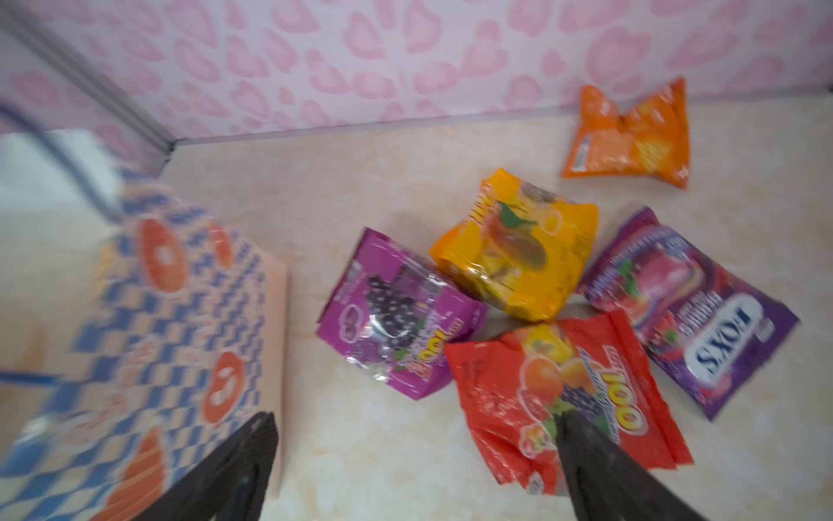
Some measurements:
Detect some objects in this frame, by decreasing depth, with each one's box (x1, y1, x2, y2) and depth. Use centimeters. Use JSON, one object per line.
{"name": "orange candy packet", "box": [562, 78, 690, 189], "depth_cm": 34.9}
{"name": "yellow mango candy packet", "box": [430, 169, 598, 321], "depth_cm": 31.2}
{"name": "purple grape candy packet", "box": [317, 228, 488, 399], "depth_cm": 30.6}
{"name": "purple grape candy packet", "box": [577, 208, 799, 420], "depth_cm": 28.3}
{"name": "red candy packet", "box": [446, 310, 693, 495], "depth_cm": 26.5}
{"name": "blue checkered paper bag", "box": [0, 168, 286, 521], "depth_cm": 19.3}

